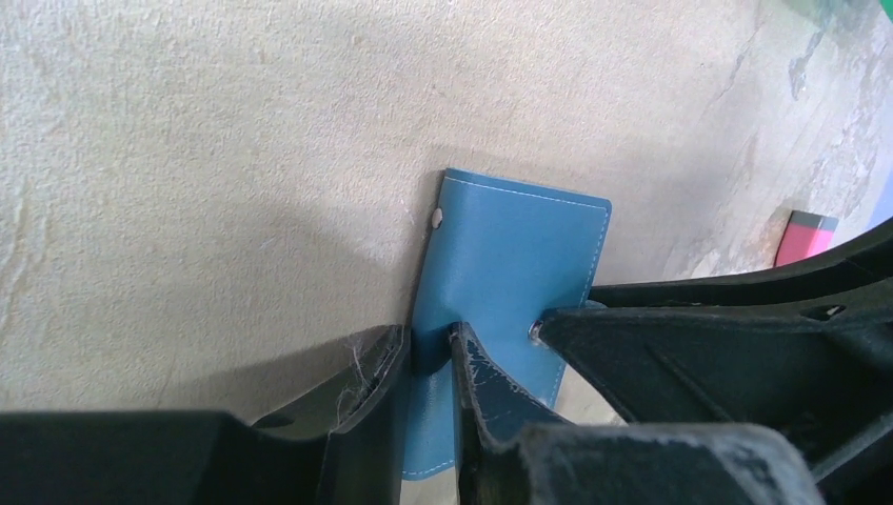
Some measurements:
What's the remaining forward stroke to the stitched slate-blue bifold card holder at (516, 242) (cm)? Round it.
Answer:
About 2 cm
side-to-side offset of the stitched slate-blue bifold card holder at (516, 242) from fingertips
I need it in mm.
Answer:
Right: 29 mm
